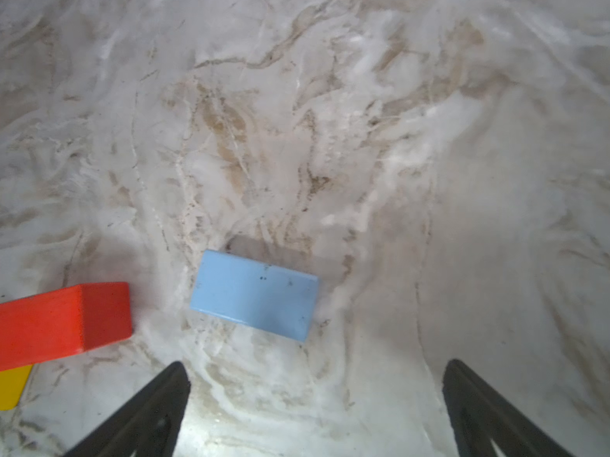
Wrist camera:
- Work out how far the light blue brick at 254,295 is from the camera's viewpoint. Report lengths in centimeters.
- That's 13.0cm.
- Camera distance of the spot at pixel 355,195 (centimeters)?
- The depth is 14.4cm.
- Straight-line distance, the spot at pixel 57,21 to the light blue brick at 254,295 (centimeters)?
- 23.7cm
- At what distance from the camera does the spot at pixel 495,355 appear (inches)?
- Depth: 4.8in.
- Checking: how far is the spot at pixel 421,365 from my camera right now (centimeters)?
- Estimated at 12.7cm.
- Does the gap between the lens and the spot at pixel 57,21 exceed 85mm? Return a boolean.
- True
